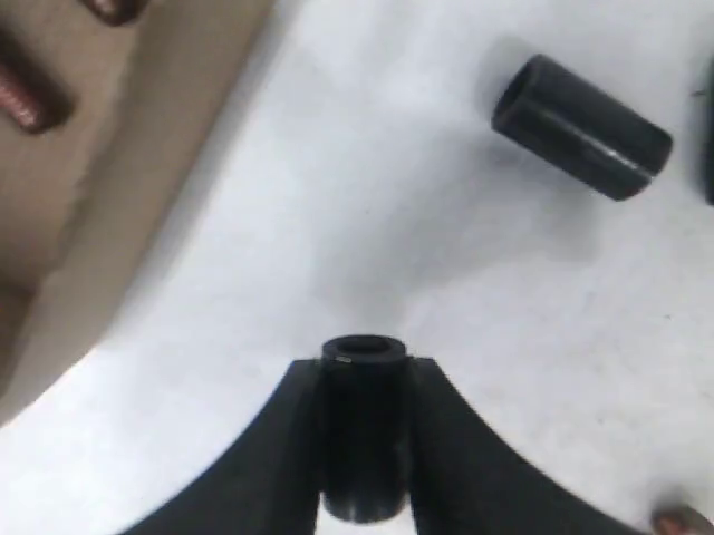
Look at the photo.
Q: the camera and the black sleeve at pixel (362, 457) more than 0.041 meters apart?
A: yes
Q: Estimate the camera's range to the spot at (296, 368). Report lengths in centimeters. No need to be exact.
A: approximately 11 centimeters
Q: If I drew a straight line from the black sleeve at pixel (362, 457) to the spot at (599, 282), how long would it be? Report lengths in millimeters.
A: approximately 82 millimeters
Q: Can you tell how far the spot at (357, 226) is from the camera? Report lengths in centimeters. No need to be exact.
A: approximately 14 centimeters
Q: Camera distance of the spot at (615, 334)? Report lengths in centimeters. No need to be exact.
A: approximately 15 centimeters
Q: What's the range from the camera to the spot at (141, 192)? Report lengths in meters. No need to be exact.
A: approximately 0.11 meters
